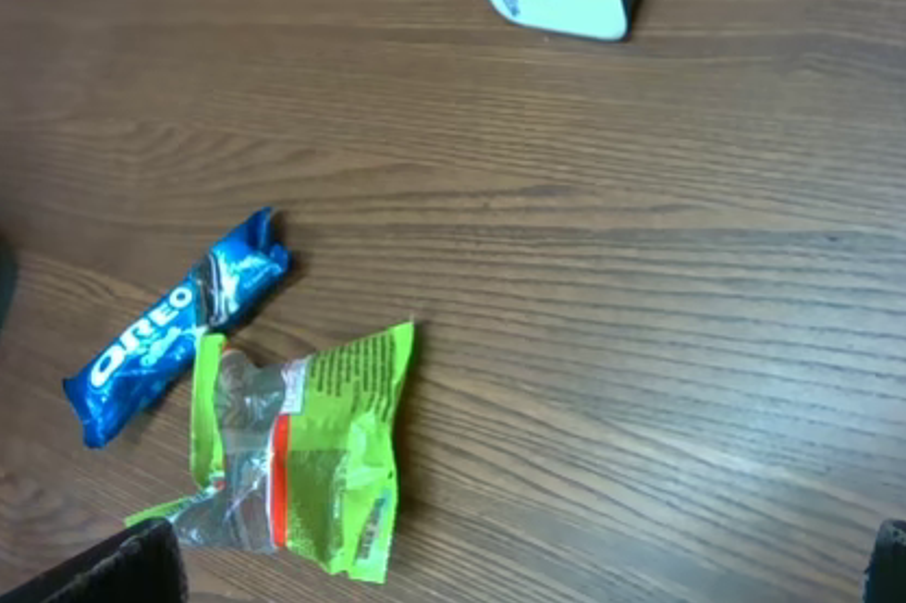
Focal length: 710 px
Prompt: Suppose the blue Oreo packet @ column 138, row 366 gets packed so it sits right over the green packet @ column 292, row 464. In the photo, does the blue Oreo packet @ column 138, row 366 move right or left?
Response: right

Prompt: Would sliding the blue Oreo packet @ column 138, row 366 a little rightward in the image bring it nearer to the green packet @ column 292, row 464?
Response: yes

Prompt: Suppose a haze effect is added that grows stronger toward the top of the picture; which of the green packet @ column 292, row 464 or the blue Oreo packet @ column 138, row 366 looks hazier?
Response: the blue Oreo packet

